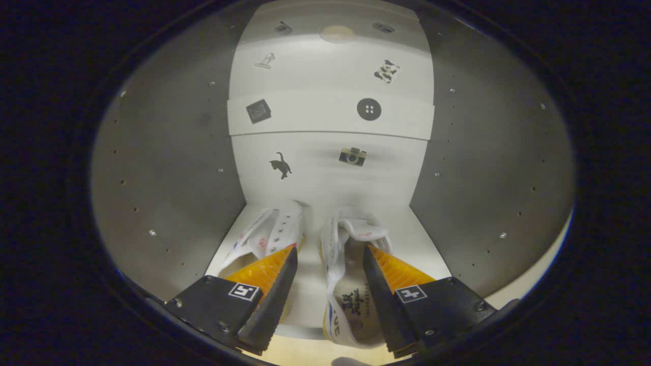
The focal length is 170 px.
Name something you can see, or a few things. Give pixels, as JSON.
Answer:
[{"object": "shoe cabinet", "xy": [168, 168]}]

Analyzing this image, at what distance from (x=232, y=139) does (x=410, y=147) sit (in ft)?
1.001

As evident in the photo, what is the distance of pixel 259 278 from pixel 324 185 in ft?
0.719

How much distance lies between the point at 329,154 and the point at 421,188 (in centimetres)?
18.3

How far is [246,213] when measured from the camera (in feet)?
0.925

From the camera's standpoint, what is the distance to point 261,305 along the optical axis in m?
0.062

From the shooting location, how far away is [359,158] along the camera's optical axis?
0.872 feet

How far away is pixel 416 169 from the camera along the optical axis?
0.278 m

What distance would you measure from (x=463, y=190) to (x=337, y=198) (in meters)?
0.215

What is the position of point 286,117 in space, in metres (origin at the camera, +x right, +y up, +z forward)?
(-0.068, 0.126, 0.226)

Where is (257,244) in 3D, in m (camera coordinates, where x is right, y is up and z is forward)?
(-0.080, -0.069, 0.161)

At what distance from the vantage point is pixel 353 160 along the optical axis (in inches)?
10.57

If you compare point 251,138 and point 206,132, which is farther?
point 251,138

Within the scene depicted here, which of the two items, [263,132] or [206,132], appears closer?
[206,132]

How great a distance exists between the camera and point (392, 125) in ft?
0.773

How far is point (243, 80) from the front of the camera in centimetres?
18.4

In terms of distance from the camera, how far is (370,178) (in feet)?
0.939

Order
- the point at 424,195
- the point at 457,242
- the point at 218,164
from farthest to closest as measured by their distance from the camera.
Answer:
the point at 424,195 → the point at 218,164 → the point at 457,242
